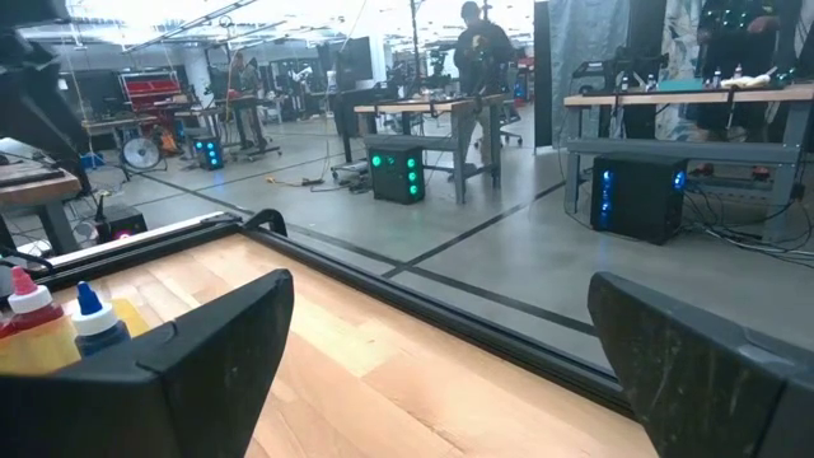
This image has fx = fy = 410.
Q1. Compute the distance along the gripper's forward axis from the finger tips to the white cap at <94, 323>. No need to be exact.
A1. Approximately 18 centimetres.

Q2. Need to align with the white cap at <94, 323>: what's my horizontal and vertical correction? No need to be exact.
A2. Move the gripper 26 centimetres to the left and 13 centimetres down.

